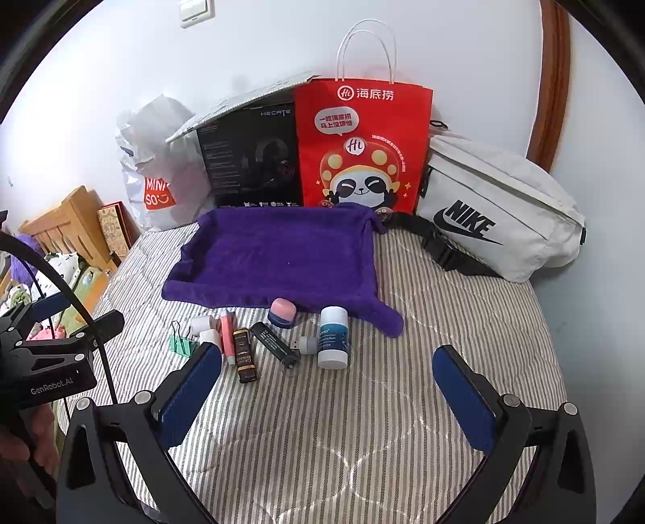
In this photo, of the white-and-blue bottle located at column 334, row 337 and the spot at column 169, row 122, the more distant one is the spot at column 169, row 122.
From where the picture was taken, the red panda paper bag located at column 363, row 145 is about 15.3 inches away.
The distance separating the mint binder clip located at column 181, row 344 and the black stick located at column 276, row 346 is roughly 5.6 inches.
The purple towel located at column 281, row 253 is at a depth of 16.9 inches.
In camera coordinates, the pink tube located at column 227, row 336 has a depth of 12.3 inches.
The depth of the black stick located at column 276, row 346 is 12.1 inches.
